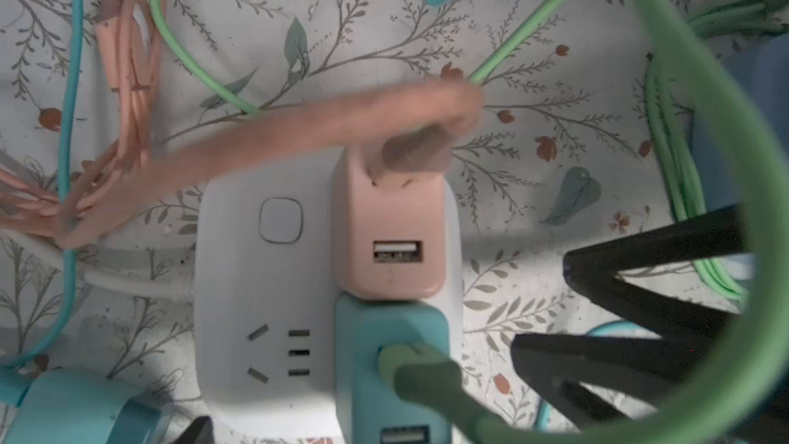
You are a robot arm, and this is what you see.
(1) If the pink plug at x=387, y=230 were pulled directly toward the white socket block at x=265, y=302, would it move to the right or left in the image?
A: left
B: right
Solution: A: left
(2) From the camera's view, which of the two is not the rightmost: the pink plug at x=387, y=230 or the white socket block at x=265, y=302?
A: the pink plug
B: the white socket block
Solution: B: the white socket block
